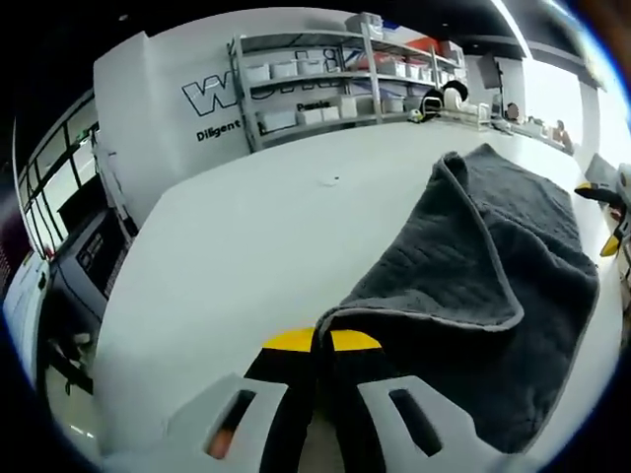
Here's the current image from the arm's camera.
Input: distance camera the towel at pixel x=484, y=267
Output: 0.14 m
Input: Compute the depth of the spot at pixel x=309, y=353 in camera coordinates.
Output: 0.08 m
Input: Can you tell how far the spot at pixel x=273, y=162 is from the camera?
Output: 0.61 m
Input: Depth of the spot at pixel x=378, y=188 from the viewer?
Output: 0.33 m
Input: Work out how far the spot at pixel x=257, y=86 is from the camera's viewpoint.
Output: 1.55 m
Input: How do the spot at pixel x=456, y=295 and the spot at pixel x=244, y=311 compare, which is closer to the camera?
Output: the spot at pixel x=456, y=295
